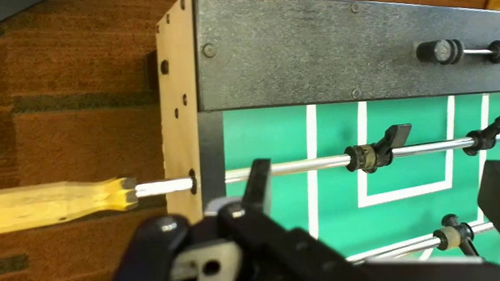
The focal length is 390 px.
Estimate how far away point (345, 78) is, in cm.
45.7
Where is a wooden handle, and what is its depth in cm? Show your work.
Pixel: (21, 208)
Edge pixels: (53, 183), (58, 222)
Apparent span = √((58 − 53)² + (222 − 183)²) = 39 px
True span ≈ 3.6 cm
Depth = focal length × true span ÷ apparent span = 390 × 3.6 ÷ 39 = 36.0 cm
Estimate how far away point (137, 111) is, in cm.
121.6
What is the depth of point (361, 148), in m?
0.520
